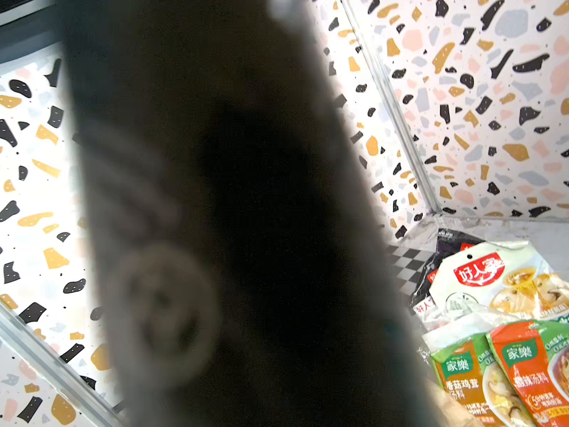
What's the range from the camera to pixel (x=64, y=245)?
(A) 1.902 m
(B) 0.525 m
(C) 0.999 m
(D) 0.276 m
Answer: (B) 0.525 m
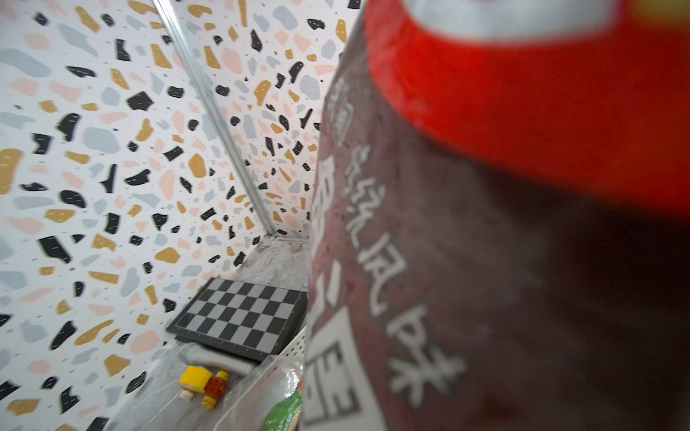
What's the range from the camera to pixel (x=193, y=230)?
(A) 1.499 m
(B) 0.712 m
Answer: (B) 0.712 m
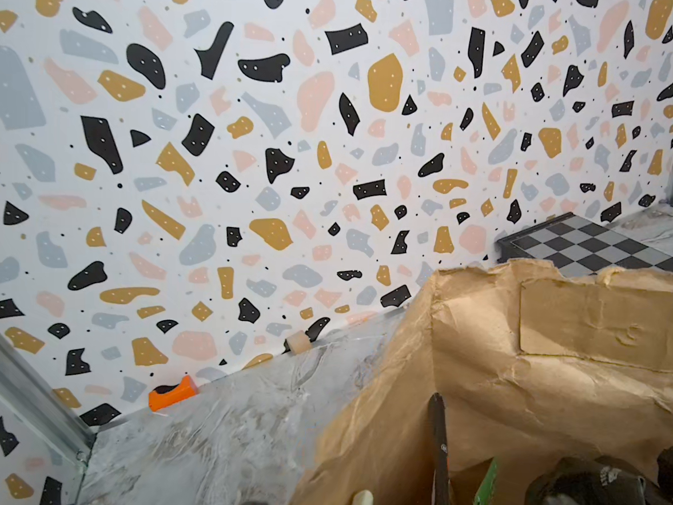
What's the range from the camera to pixel (x=601, y=112)?
(A) 0.297 m
(B) 0.062 m
(C) 0.136 m
(D) 0.649 m
Answer: (D) 0.649 m
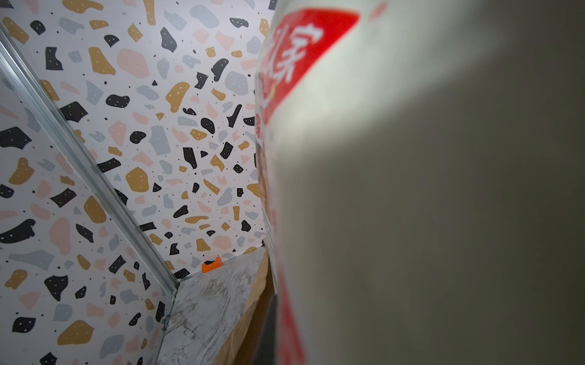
What's the range from the camera to pixel (x=97, y=305)?
(A) 0.260 m
(B) 0.425 m
Answer: (B) 0.425 m
